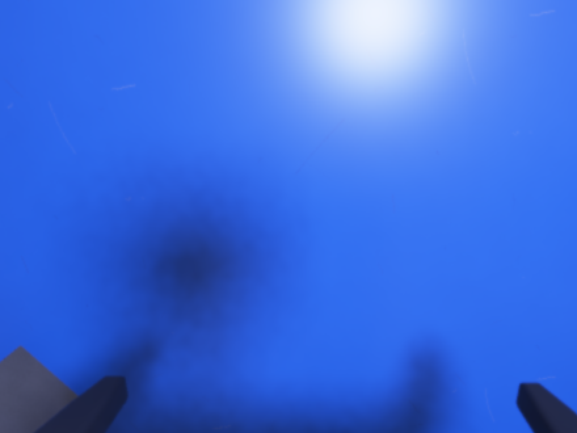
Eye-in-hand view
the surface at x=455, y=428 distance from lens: 225 millimeters.
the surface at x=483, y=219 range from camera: 198 millimeters.
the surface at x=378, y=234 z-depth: 202 millimeters.
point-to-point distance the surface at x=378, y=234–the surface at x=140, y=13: 130 millimeters.
